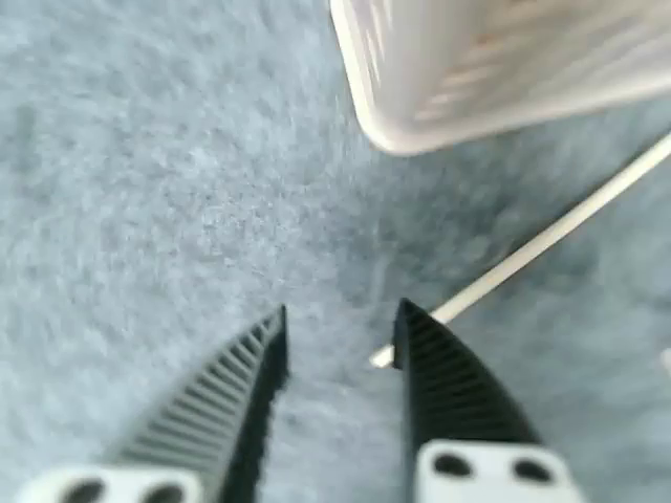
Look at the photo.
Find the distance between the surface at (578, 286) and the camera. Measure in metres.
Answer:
0.162 metres
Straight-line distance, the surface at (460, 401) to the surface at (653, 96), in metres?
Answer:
0.127 metres
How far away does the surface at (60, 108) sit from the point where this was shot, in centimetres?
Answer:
16.0 centimetres
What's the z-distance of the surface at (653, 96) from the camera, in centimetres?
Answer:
15.2 centimetres
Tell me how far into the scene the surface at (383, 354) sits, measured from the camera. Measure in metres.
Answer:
0.167 metres
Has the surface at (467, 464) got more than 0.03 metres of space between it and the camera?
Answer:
yes
